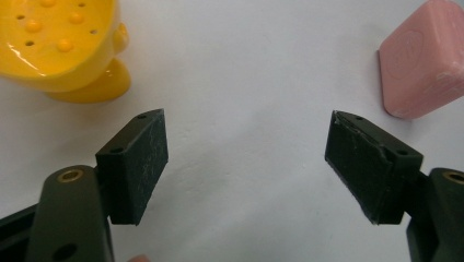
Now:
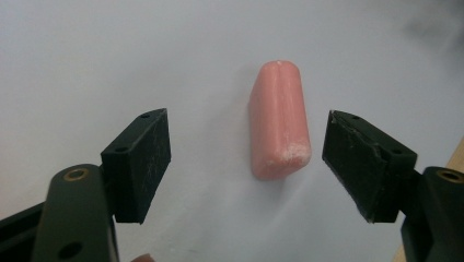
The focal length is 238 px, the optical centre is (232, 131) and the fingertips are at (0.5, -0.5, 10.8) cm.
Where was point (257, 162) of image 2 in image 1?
[397, 92]
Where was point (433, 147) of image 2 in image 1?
out of view
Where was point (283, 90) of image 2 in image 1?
[456, 19]
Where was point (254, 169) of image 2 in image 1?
[386, 104]
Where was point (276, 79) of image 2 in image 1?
[446, 11]
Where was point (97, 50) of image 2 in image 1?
out of view
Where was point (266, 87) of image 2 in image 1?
[432, 18]
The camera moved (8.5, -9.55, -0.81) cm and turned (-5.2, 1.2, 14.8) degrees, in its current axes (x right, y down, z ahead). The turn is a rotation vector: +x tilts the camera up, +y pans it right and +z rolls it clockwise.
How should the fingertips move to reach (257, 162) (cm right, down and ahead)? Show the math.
Match in image 1: (397, 92)
Lens distortion: small
Corrected for the turn = (397, 92) rotated by (5.2, -1.2, -14.8) degrees = (376, 29)
Disparity in y = 29 − 162 = -133 px
Pixels from centre = 29 − 131 = -102 px
Depth = (focal length × move down − pixels from centre × move ahead) ÷ disparity = (238 × (-9.55) − (-102) × (-0.81)) ÷ (-133) = (-2272.9 − 82.62) ÷ (-133) = -2355.52 ÷ (-133) = 17.7 cm
Right of the camera = (x − centre x) × depth ÷ focal length = (257 − 232) × 17.7 ÷ 238 = 1.9 cm
Down from the camera = (y − centre y) × depth ÷ focal length = (162 − 131) × 17.7 ÷ 238 = 2.3 cm
Offset = (right, down, depth) − fingertips = (1.9, 2.3, 17.7) − (0.5, -0.5, 10.8) = (1.4, 2.8, 6.9) cm
Between the fingers? no
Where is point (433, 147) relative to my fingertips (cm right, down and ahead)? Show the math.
Match in image 1: out of view, so can't triangulate
Depth by eye ≈ 21.6 cm
Right of the camera ≈ 18.5 cm
Down from the camera ≈ 1.5 cm
Offset = (right, down, depth) − fingertips = (18.5, 1.5, 21.6) − (0.5, -0.5, 10.8) = (18.0, 2.0, 10.8) cm
Between the fingers? no
